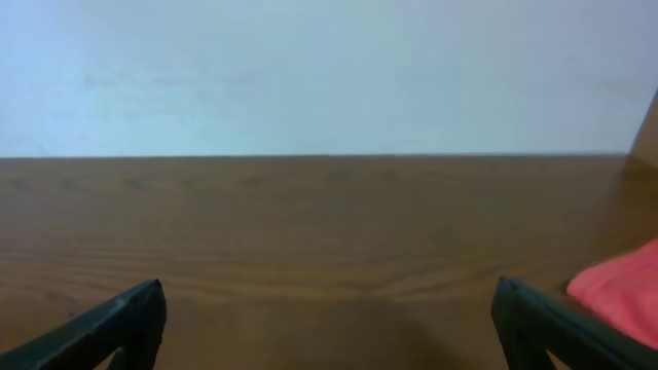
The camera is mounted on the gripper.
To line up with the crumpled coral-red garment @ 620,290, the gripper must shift right.
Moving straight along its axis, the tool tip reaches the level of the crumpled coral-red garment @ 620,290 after 17.3 cm.
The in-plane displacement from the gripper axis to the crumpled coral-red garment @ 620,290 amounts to 27.7 cm right and 15.0 cm down.
